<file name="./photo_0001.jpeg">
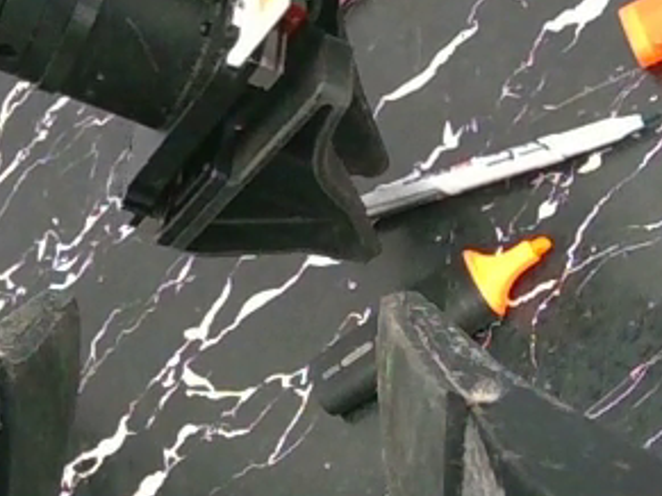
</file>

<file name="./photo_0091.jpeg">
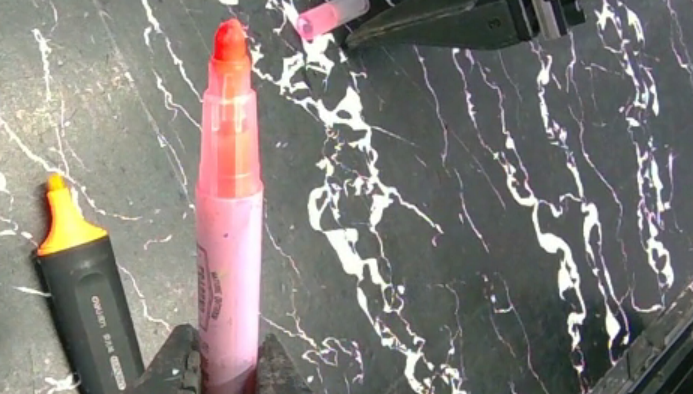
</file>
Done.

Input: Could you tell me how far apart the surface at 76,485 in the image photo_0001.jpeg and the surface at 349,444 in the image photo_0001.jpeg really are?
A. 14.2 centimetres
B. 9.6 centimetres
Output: A
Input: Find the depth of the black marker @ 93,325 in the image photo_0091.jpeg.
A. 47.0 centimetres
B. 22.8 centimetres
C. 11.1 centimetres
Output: B
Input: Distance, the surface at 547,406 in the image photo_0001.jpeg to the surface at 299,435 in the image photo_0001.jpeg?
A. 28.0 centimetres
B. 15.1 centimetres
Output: A
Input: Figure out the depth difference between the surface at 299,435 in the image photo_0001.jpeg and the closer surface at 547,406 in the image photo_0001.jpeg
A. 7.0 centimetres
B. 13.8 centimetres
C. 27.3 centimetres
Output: C
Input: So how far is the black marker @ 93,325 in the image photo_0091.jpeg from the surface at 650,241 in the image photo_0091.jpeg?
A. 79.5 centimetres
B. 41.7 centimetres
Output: B
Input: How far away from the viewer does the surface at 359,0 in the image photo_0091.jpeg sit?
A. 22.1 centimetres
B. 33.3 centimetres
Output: B
